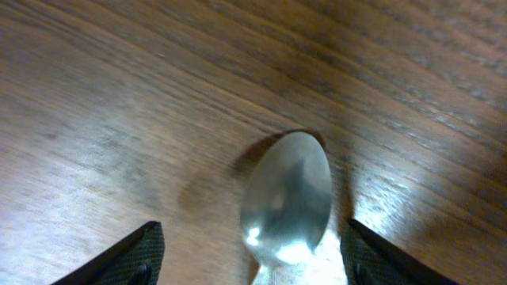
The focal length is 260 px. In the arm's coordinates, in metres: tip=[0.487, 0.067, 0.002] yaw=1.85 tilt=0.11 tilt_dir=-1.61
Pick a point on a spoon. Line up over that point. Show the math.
Spoon: pixel (286, 205)
Spot straight below the gripper: (252, 234)
Gap right in the image ≈ 0.012 m
Gap up in the image ≈ 0.019 m
Image right, in the arm's axes = (cos(yaw), sin(yaw)) = (cos(1.85), sin(1.85)) = (-0.276, 0.961)
Image up, in the arm's axes = (-sin(yaw), cos(yaw)) = (-0.961, -0.276)
Move = gap right × image right + gap up × image up = 0.012 × (-0.276, 0.961) + 0.019 × (-0.961, -0.276) = (-0.022, 0.006) m
Goal = tip + move = (0.487, 0.067) + (-0.022, 0.006) = (0.465, 0.073) m
Length of the move = √((-0.022)² + 0.006²) = 0.023 m
Lined up to begin with (within 0.02 m)? 0.023 ≥ 0.02, so no
